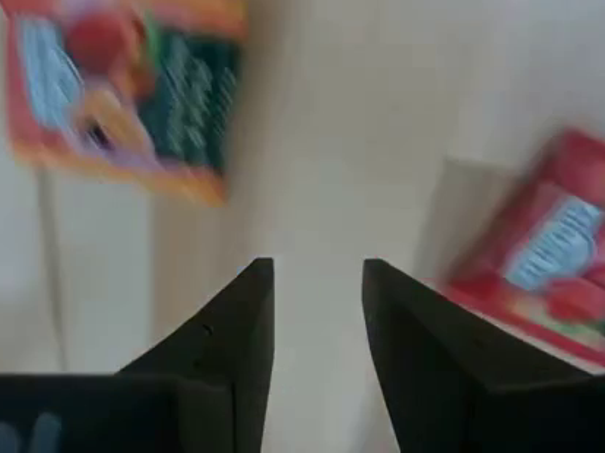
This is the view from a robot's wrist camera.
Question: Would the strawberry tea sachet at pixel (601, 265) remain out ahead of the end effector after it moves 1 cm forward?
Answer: Yes

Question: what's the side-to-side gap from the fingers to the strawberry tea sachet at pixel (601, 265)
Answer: Right: 83 mm

